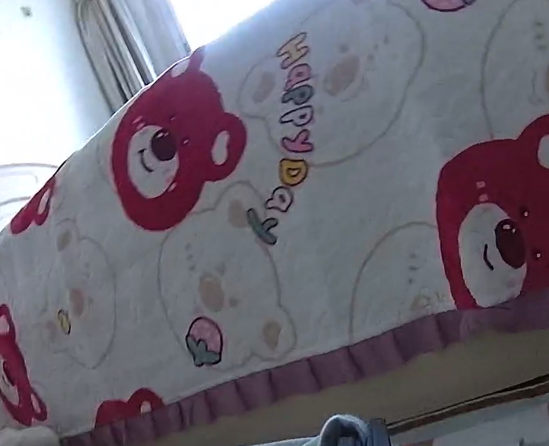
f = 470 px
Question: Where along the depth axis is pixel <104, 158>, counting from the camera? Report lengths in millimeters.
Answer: 673 millimetres

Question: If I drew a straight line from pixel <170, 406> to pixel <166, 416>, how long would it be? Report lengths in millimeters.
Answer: 24 millimetres

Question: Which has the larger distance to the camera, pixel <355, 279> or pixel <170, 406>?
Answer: pixel <170, 406>

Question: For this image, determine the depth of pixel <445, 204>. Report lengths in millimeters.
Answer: 456 millimetres

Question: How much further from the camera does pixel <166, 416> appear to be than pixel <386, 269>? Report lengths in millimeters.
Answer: 157 millimetres

